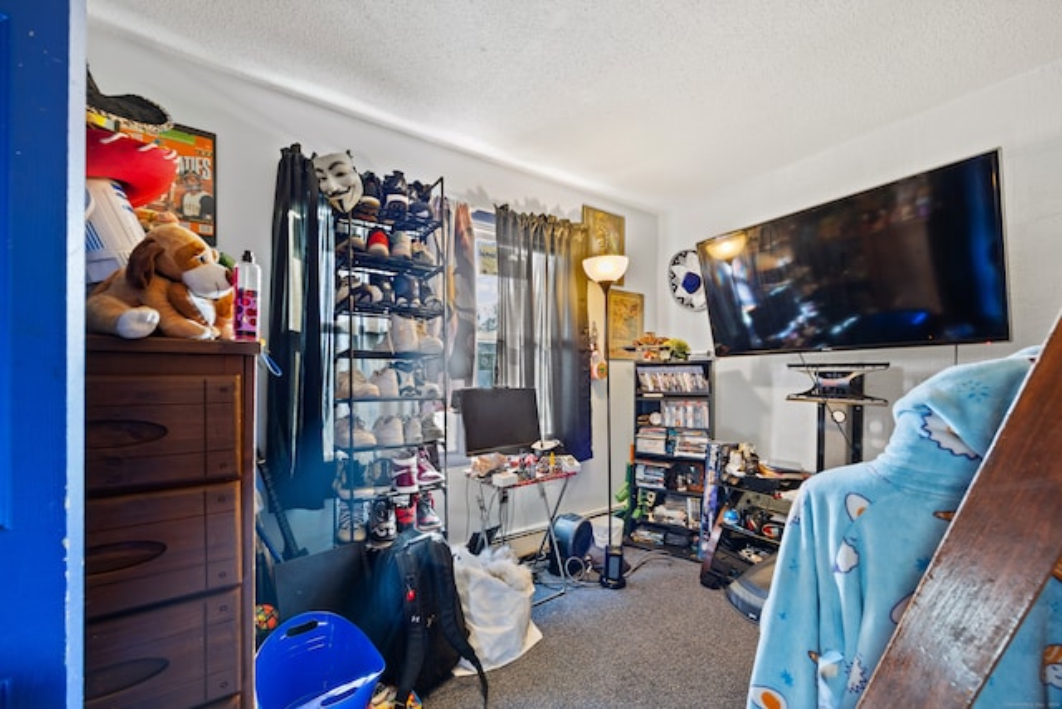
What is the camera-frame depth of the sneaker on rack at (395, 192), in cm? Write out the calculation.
Edges: (395, 170), (395, 221)
Actual size across the line of sight ~ 24.9 cm
Size in pixels = 221 - 170 = 51 px
Focal length ~ 430 px
Distance from the camera = focal length * actual size / size in pixels = 430 * 24.9 / 51 = 209.9 cm
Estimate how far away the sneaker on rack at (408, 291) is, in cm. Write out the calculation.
Edges: (406, 274), (406, 307)
Actual size across the line of sight ~ 16.5 cm
Size in pixels = 307 - 274 = 33 px
Distance from the camera = focal length * actual size / size in pixels = 430 * 16.5 / 33 = 215.0 cm
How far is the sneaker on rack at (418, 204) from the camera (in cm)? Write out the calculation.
Edges: (417, 180), (421, 223)
Actual size across the line of sight ~ 21.6 cm
Size in pixels = sqrt((421 - 417)**2 + (223 - 180)**2) = 43 px
Distance from the camera = focal length * actual size / size in pixels = 430 * 21.6 / 43 = 216.0 cm
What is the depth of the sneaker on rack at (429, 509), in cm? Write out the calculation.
Edges: (427, 491), (431, 531)
Actual size across the line of sight ~ 19.1 cm
Size in pixels = sqrt((431 - 427)**2 + (531 - 491)**2) = 40 px
Distance from the camera = focal length * actual size / size in pixels = 430 * 19.1 / 40 = 205.3 cm
